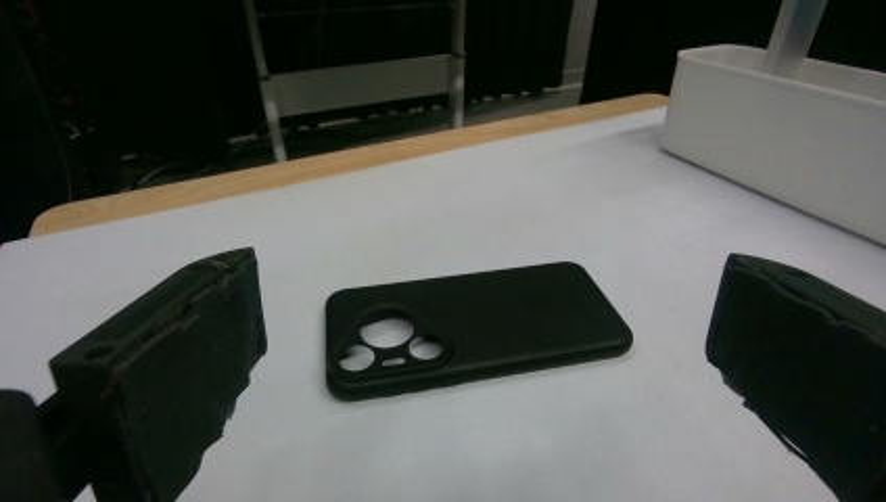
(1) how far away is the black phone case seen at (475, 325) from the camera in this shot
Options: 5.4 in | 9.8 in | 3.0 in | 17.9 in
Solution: 9.8 in
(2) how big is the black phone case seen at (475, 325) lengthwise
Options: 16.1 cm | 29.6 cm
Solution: 16.1 cm
